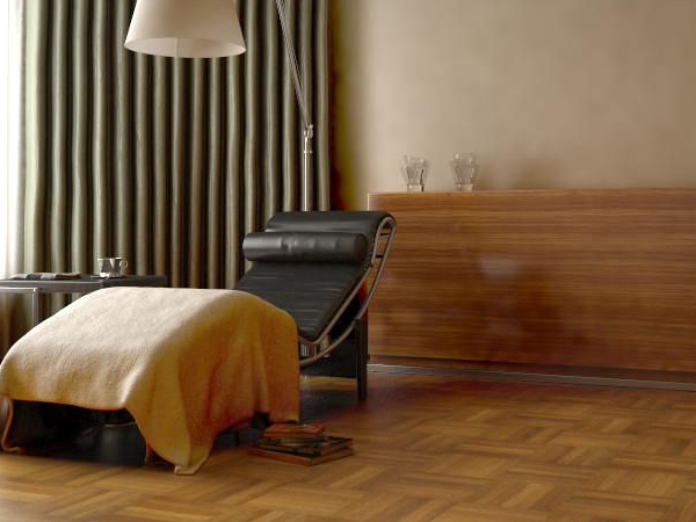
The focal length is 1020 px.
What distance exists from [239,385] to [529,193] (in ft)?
6.19

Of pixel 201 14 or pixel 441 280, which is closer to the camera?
pixel 201 14

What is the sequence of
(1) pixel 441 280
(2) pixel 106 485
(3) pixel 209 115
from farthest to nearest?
(3) pixel 209 115
(1) pixel 441 280
(2) pixel 106 485

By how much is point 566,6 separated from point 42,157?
8.87 feet

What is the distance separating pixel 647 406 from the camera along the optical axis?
4094mm

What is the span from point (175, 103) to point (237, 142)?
369 millimetres

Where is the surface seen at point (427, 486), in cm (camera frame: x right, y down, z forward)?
(23, 63, 292)

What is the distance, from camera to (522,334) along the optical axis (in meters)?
4.79

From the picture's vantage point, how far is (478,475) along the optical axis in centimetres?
304

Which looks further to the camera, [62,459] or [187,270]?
[187,270]

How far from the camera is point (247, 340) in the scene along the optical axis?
3540mm

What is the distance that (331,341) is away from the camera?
5.50 metres

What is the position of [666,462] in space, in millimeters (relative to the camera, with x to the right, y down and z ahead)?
(986, 623, 3146)

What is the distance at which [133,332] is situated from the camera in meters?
3.32

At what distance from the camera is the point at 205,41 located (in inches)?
162

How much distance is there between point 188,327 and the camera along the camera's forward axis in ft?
10.9

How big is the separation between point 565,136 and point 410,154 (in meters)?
0.87

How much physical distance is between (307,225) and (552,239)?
113 centimetres

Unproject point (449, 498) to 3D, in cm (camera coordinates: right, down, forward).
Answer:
(28, 64, 279)

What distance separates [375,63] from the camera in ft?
18.4

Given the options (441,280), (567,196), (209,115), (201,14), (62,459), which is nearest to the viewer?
(62,459)

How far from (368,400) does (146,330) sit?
1.30 meters
